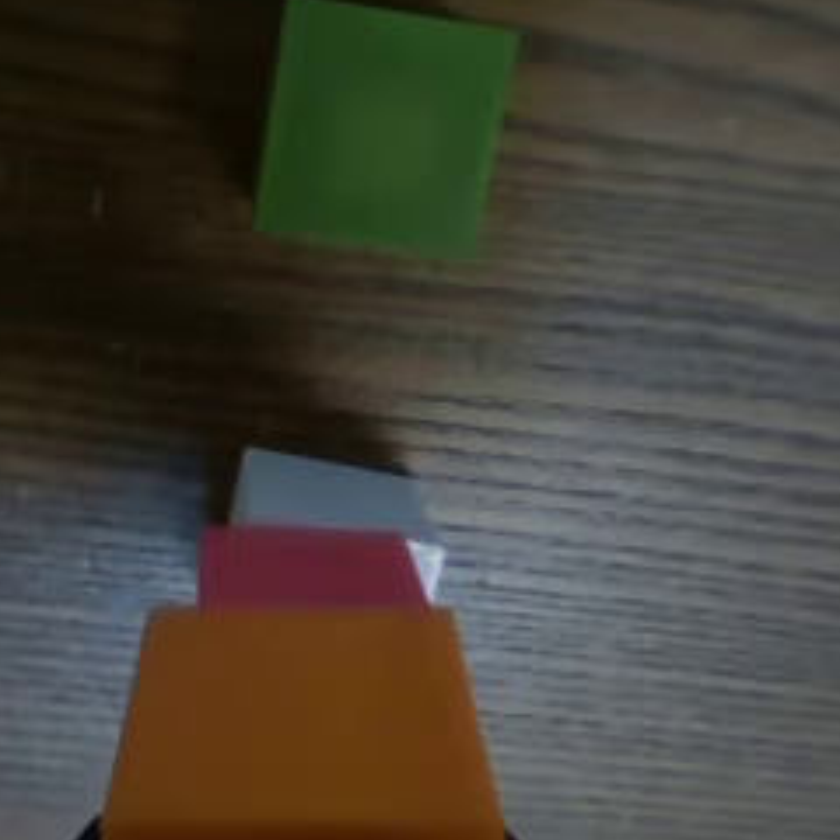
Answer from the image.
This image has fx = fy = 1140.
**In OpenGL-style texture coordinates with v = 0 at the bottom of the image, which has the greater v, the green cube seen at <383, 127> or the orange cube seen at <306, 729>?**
the green cube

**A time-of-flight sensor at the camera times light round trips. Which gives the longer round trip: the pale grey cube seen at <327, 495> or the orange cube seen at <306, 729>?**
the pale grey cube

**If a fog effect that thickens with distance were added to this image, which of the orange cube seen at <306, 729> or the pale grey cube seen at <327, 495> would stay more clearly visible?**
the orange cube

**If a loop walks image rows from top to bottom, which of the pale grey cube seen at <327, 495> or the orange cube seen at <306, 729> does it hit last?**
the orange cube

